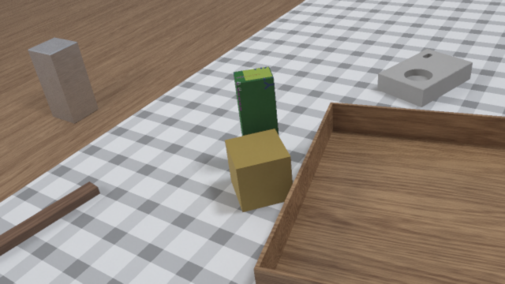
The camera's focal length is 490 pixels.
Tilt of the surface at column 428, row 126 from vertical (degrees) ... 0
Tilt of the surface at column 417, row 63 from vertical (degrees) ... 90
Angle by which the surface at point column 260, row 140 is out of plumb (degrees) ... 90
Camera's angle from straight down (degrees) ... 57
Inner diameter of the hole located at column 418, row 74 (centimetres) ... 2.4
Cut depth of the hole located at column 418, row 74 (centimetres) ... 0.7
